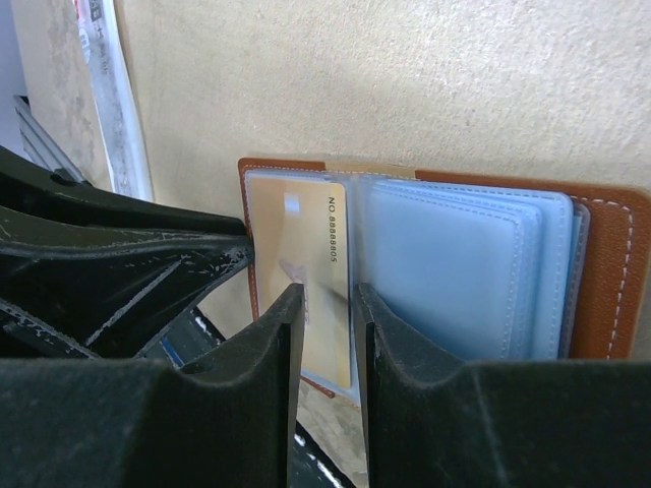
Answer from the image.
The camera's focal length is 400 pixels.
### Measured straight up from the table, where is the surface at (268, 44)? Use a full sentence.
The surface at (268, 44) is 0.0 cm above the table.

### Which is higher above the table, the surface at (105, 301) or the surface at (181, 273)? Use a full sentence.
The one that's higher is the surface at (105, 301).

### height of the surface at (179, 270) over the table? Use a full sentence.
Relative to the table, the height of the surface at (179, 270) is 4.2 cm.

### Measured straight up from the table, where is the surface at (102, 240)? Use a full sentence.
Measured up from the table, the surface at (102, 240) is at 7.0 cm.

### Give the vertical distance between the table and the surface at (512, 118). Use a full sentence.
Relative to the table, the height of the surface at (512, 118) is 0.0 cm.

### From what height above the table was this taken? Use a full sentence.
The camera is 10.8 cm above the table.

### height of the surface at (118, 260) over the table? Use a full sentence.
Relative to the table, the height of the surface at (118, 260) is 6.5 cm.

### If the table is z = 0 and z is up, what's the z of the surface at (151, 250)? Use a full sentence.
The surface at (151, 250) is 5.4 cm above the table.

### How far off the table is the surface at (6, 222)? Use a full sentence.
Measured up from the table, the surface at (6, 222) is at 9.6 cm.

